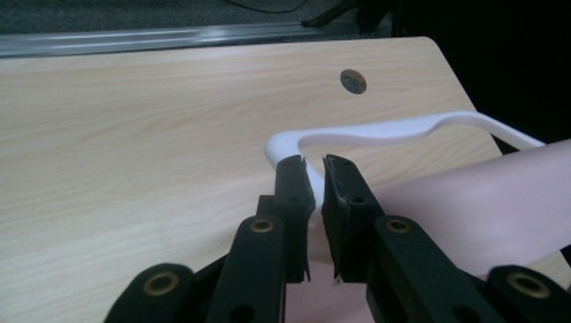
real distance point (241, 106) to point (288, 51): 0.134 meters.
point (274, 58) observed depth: 0.444 meters.
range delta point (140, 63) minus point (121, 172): 0.054 meters.
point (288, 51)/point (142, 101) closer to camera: Point (142, 101).
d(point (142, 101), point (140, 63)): 0.056 meters.
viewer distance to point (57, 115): 0.320 meters.
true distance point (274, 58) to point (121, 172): 0.265 meters.
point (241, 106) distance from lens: 0.396 meters.
